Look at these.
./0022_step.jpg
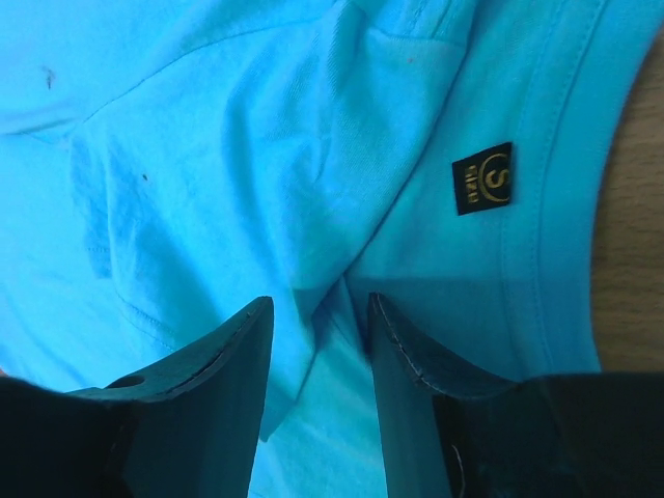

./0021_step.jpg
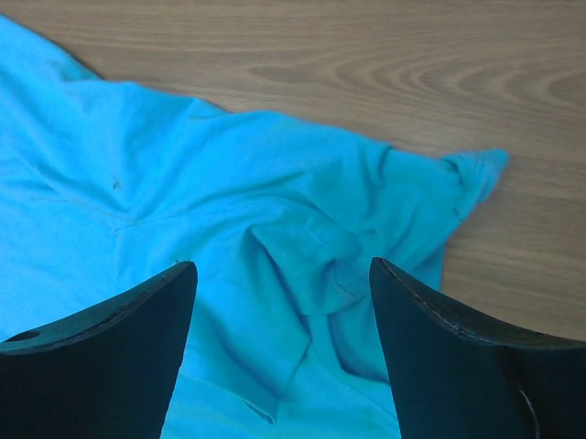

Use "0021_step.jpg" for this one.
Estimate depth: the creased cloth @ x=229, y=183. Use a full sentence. The distance between the lens and the creased cloth @ x=229, y=183 is 0.236 meters.
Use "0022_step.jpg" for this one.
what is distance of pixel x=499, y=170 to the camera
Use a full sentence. Looking through the camera, pixel x=499, y=170 is about 0.111 meters away.
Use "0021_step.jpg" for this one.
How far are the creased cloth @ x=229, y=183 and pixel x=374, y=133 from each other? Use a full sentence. The creased cloth @ x=229, y=183 and pixel x=374, y=133 sit about 0.097 meters from each other.
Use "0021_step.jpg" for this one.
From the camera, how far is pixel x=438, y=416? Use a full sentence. Looking through the camera, pixel x=438, y=416 is about 0.081 meters away.
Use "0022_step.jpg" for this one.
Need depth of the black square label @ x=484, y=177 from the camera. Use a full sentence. The picture puts the black square label @ x=484, y=177 at a depth of 0.113 meters.
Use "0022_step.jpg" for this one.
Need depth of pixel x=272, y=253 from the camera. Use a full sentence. Looking through the camera, pixel x=272, y=253 is about 0.165 meters away.
